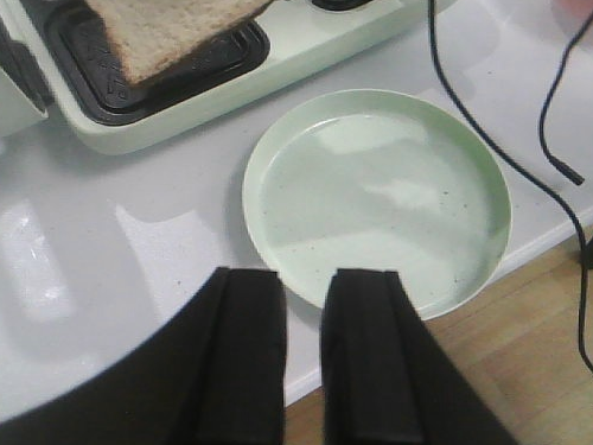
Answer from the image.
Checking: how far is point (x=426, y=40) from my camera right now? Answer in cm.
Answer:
49.8cm
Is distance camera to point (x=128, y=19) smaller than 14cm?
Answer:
nope
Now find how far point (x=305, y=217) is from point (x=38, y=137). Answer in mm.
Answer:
212mm
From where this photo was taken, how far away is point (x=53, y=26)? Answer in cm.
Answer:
41.6cm
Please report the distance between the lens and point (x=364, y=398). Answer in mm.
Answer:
79mm
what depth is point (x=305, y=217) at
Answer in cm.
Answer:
40.7cm
